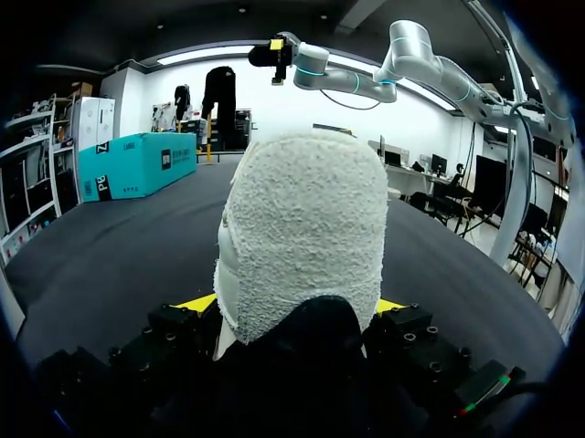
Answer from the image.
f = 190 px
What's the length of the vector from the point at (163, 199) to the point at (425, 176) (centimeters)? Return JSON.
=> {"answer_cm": 408.0}
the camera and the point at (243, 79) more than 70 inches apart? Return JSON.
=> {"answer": true}
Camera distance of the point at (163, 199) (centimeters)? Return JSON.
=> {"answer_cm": 35.3}
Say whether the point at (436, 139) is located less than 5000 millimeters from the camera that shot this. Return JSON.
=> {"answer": true}
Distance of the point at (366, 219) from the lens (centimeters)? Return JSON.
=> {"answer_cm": 5.5}
